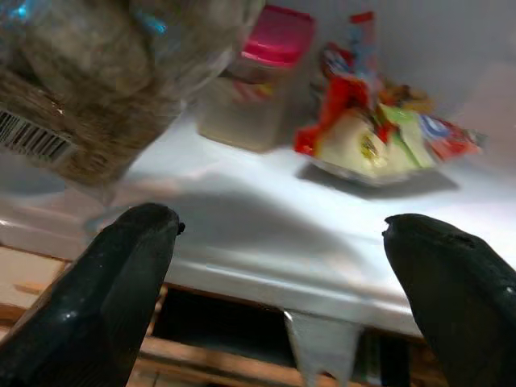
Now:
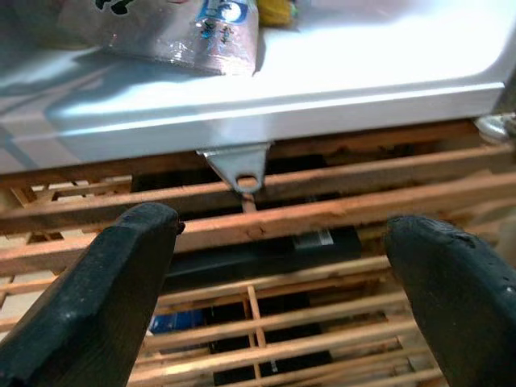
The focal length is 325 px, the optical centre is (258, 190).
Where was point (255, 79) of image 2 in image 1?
hidden
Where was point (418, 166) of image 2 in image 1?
out of view
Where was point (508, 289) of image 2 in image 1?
on the gripper
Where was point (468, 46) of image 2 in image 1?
out of view
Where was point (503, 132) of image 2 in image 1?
out of view
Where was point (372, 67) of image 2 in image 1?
out of view
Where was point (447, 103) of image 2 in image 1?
out of view
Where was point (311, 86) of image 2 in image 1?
hidden
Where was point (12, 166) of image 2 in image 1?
hidden
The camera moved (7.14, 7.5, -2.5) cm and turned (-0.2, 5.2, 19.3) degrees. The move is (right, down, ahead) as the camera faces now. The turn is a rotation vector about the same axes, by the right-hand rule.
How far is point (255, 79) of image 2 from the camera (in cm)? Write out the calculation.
Match in image 1: hidden, so can't triangulate
Depth by eye ≈ 20.0 cm
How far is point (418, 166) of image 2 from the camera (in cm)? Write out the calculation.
Match in image 1: out of view, so can't triangulate
Depth by eye ≈ 19.9 cm
